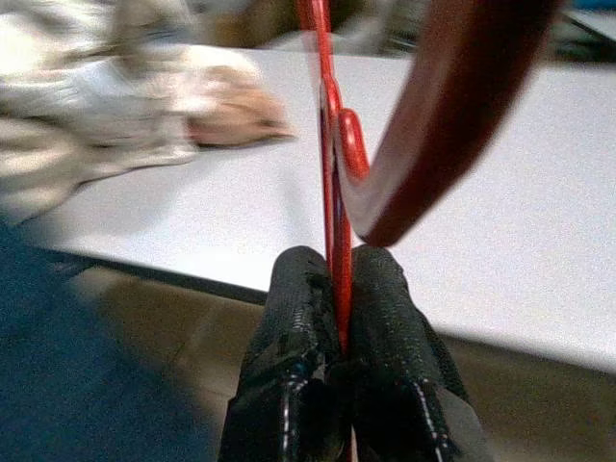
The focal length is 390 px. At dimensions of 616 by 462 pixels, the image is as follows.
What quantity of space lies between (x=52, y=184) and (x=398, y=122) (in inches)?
14.33

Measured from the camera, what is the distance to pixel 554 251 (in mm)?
287

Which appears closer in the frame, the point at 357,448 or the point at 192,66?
the point at 357,448

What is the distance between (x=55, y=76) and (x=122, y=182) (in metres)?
0.100

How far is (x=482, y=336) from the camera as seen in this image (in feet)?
0.746

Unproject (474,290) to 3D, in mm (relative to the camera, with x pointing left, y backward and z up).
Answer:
(-111, -255, -41)

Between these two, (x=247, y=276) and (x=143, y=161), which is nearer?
(x=247, y=276)

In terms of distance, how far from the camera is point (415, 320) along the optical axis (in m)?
0.067

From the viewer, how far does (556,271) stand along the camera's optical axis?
27.0 cm

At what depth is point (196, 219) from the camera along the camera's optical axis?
0.318m

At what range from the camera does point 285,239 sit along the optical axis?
29.8cm

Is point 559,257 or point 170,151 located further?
point 170,151

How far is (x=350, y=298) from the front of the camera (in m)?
0.074

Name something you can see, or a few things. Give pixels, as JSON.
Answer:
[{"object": "red hanger", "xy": [332, 192]}]

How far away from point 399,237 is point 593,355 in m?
0.227

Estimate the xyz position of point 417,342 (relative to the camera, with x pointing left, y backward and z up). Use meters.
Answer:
(-0.018, -0.062, -0.018)

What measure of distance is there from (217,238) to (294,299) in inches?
9.51

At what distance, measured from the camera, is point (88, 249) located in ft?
0.947
